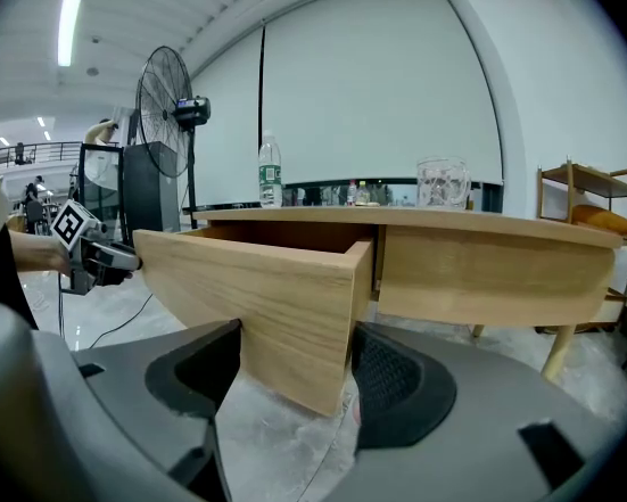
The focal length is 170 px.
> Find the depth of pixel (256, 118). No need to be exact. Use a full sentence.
In camera coordinates, pixel (256, 118) has a depth of 1.2 m.
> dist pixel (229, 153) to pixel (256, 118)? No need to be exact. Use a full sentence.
Going straight from pixel (229, 153) to pixel (256, 118) covers 0.5 m.
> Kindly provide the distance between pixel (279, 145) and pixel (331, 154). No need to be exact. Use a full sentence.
The vector from pixel (279, 145) to pixel (331, 154) has a length of 0.5 m.
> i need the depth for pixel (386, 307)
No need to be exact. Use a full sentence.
The z-distance from the camera to pixel (386, 307) is 0.2 m.
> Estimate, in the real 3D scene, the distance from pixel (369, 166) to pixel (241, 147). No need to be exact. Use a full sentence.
The straight-line distance between pixel (369, 166) and pixel (241, 147) is 1.2 m.
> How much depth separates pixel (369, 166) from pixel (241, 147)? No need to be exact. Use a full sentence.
The depth gap between pixel (369, 166) and the farther pixel (241, 147) is 0.4 m.
